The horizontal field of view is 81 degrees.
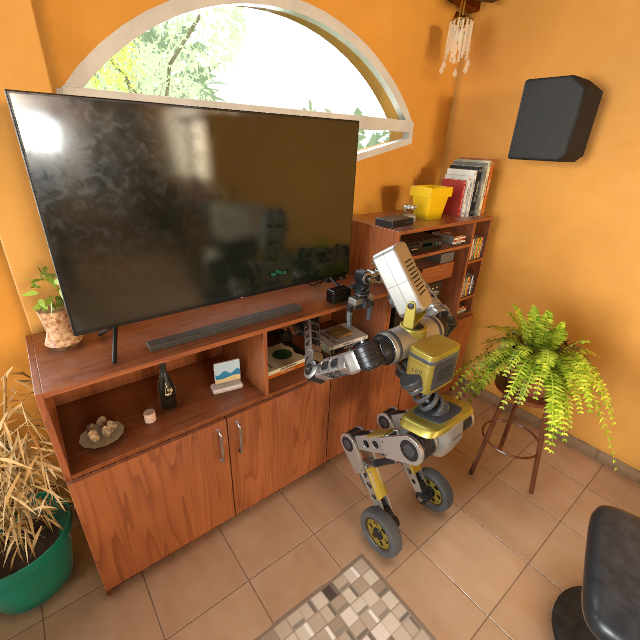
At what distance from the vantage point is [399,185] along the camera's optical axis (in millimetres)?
2289

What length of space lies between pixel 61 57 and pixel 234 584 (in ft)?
6.417

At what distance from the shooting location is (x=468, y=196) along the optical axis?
209.2cm

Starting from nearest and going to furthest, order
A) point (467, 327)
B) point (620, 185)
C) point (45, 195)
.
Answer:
1. point (45, 195)
2. point (620, 185)
3. point (467, 327)

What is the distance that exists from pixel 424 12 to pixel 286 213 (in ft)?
4.730

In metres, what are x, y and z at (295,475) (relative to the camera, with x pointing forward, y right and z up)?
(1.859, -0.123, -0.780)

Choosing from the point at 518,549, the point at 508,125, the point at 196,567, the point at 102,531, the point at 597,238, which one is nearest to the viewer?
the point at 102,531

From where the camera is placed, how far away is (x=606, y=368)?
200.3 cm

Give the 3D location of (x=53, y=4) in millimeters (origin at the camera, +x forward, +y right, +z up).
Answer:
(1102, -792, 938)

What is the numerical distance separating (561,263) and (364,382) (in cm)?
128.0

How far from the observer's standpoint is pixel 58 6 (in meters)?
1.110

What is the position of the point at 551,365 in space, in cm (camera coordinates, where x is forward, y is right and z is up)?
(146.4, 91.4, -18.0)

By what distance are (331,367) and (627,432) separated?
176.5 cm

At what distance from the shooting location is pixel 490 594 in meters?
1.480

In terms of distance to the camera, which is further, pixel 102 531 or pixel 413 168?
pixel 413 168

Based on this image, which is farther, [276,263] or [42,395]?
[276,263]

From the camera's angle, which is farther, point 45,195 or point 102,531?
point 102,531

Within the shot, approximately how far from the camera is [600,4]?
5.494ft

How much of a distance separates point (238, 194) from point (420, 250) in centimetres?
100.4

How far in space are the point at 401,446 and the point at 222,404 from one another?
0.717m

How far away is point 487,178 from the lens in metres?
2.101

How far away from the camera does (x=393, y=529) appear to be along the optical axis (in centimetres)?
151.3

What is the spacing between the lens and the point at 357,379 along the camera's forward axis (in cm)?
189.2
